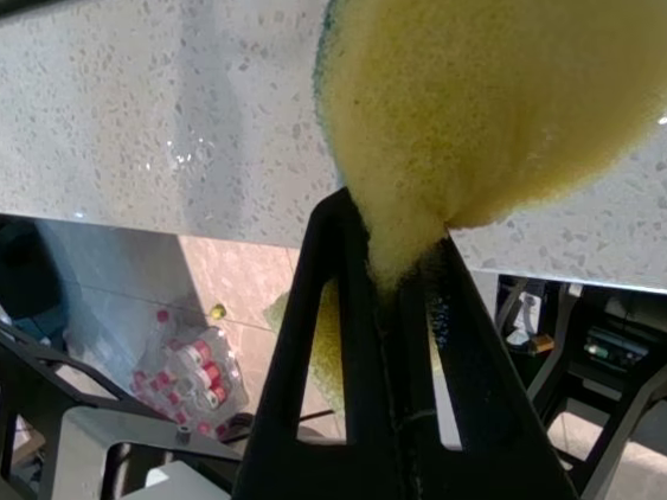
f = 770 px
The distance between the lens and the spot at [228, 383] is 202 cm.
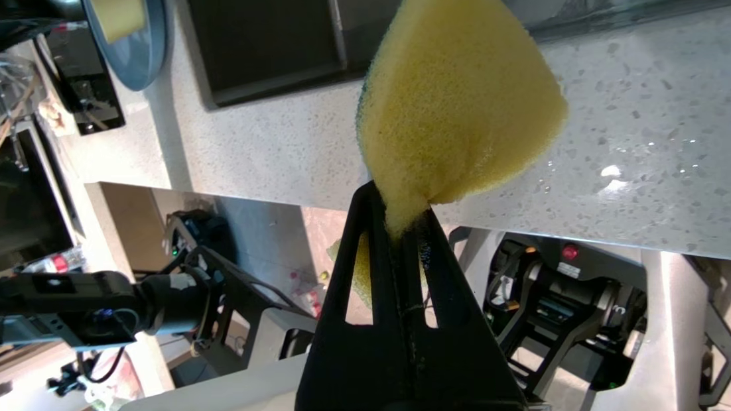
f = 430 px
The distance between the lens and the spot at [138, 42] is 50 cm.
